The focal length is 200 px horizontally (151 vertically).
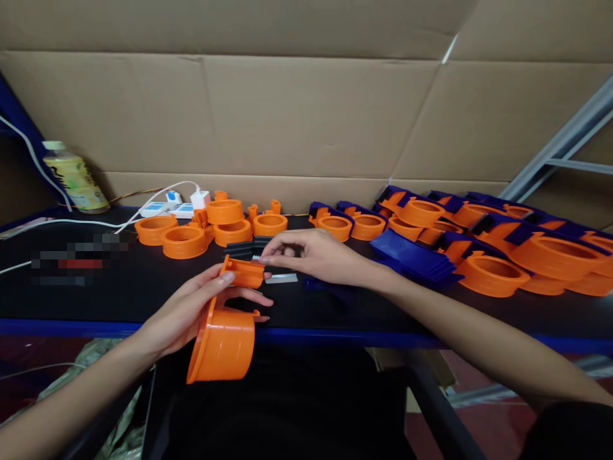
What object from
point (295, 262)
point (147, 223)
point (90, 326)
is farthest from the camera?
point (90, 326)

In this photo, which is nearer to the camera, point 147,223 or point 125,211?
point 147,223

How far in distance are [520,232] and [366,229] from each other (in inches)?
10.04

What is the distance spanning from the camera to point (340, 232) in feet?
1.505

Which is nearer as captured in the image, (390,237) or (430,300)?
(430,300)

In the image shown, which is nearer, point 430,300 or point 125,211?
point 430,300

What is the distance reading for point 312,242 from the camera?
0.236 m

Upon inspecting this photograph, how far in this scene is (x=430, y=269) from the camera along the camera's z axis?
371 mm

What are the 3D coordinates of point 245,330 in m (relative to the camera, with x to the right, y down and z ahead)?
(-0.060, 0.130, 0.198)

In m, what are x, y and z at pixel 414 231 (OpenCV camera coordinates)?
(0.235, 0.002, 0.493)

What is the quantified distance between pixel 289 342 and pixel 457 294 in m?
0.298

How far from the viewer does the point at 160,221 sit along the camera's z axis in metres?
0.368

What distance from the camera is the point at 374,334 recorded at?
344 millimetres

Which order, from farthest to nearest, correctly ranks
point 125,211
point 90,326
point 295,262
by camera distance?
point 90,326
point 125,211
point 295,262

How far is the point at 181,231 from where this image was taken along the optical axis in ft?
1.128

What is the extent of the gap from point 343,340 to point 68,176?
26.24 inches

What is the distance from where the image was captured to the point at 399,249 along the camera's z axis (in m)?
0.411

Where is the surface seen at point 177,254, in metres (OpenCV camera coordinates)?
(-0.238, 0.061, 0.350)

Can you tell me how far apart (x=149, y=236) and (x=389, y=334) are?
47.2cm

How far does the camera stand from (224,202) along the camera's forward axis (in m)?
0.402

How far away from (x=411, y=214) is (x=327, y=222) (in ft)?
0.600

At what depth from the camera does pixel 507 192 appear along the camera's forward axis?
0.583m

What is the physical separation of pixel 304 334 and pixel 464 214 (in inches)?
18.28
